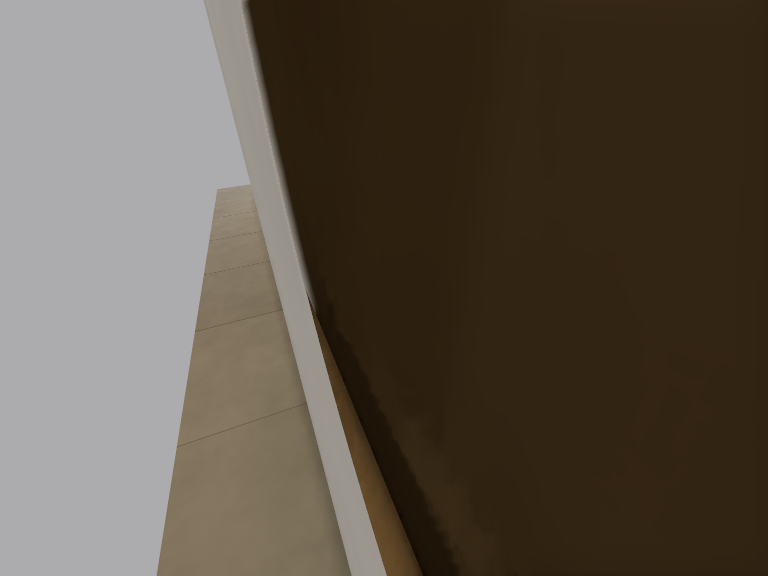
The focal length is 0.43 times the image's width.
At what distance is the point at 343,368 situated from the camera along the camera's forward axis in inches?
41.70

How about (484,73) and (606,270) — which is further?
(484,73)

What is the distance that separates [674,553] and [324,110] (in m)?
0.58

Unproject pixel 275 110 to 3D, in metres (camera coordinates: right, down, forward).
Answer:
(-0.350, -0.572, 1.103)

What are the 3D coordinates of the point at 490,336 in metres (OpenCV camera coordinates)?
(0.075, 0.034, 0.242)

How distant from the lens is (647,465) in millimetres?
149

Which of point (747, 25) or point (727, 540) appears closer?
point (747, 25)

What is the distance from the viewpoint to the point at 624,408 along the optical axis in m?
0.15

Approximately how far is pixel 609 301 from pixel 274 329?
55.50 inches

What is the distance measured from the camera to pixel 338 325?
936 mm

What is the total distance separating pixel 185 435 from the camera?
1.00 metres

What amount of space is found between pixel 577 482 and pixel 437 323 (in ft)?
0.53

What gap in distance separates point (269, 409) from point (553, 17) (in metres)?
1.12

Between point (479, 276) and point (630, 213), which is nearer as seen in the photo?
point (630, 213)

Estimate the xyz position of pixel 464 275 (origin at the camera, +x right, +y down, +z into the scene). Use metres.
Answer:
(0.060, -0.009, 0.255)

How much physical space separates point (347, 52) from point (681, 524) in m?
0.45

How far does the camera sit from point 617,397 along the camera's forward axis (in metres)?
0.15

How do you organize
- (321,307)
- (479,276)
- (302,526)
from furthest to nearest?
1. (321,307)
2. (302,526)
3. (479,276)

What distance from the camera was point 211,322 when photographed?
4.962 ft

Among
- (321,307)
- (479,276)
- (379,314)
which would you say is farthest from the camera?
(321,307)

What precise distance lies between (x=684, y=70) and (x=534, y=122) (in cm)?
6.2

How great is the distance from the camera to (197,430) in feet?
3.31

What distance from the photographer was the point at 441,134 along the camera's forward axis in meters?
0.24
